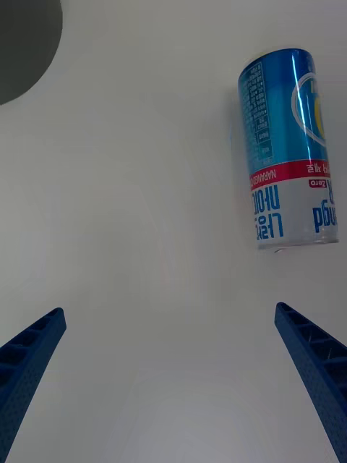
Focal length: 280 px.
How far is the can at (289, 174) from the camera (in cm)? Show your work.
Physical span ~ 12.8 cm
Edges: (274, 51), (298, 245)
Span in the image = sqrt((298 - 274)**2 + (245 - 51)**2) = 195 px
Depth = focal length * physical span / span in the image = 280 * 12.8 / 195 = 18.4 cm
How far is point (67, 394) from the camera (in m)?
0.240
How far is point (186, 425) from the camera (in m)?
0.213
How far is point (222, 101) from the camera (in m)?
0.241
